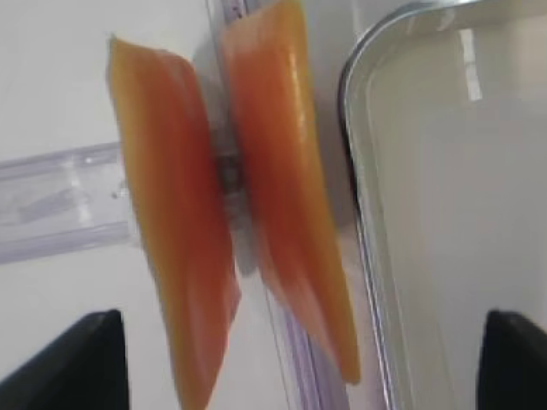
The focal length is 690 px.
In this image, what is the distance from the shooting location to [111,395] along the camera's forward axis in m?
0.112

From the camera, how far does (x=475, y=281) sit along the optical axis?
246 mm

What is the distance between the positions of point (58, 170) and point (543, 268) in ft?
0.569

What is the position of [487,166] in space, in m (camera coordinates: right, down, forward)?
(0.074, -0.013, 0.236)

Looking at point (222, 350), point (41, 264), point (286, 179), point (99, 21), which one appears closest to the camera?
point (286, 179)

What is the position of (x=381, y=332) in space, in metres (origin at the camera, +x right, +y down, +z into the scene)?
(0.039, 0.045, 0.246)

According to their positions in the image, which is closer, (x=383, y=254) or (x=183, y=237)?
(x=183, y=237)

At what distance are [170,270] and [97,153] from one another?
0.102m

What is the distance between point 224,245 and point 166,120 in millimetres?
70

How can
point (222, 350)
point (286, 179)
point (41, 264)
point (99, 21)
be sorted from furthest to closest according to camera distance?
point (41, 264), point (99, 21), point (222, 350), point (286, 179)

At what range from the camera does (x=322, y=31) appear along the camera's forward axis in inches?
8.86

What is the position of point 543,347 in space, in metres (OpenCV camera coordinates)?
(0.040, 0.021, 0.101)

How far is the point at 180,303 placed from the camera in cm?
15.1

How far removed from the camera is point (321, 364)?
10.00 inches

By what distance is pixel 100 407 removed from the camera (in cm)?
10.7

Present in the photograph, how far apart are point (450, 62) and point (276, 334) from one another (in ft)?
0.375

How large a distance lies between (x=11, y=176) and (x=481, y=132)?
0.162m

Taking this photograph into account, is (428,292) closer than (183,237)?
No

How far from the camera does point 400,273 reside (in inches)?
9.66

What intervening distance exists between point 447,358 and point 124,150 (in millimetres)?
161

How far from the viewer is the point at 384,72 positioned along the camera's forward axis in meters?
0.230

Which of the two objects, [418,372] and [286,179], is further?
[418,372]

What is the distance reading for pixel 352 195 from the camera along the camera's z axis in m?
0.235
